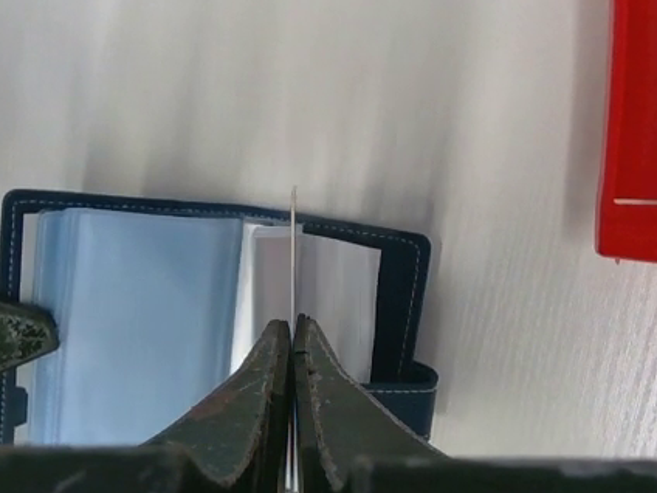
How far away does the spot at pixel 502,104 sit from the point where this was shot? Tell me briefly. Roughly 21cm.
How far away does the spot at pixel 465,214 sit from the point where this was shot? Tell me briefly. Roughly 21cm.
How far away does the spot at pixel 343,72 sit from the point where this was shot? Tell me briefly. Roughly 22cm.
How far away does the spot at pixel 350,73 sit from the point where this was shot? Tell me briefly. Roughly 22cm.
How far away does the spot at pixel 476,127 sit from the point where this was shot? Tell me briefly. Roughly 21cm.
